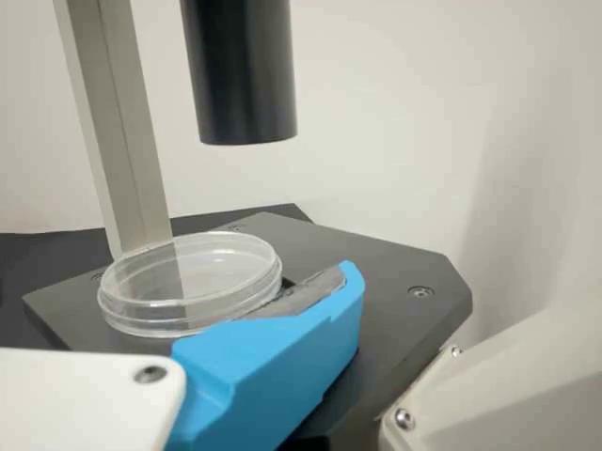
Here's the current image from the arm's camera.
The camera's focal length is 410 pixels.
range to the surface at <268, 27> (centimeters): 17
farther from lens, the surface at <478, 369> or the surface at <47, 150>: surface at <47, 150>
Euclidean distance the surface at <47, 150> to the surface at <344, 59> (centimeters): 69
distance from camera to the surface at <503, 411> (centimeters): 11
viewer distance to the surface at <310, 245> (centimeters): 26
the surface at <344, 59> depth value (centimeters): 84
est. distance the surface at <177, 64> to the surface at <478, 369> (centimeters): 95
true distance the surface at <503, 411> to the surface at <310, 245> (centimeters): 16
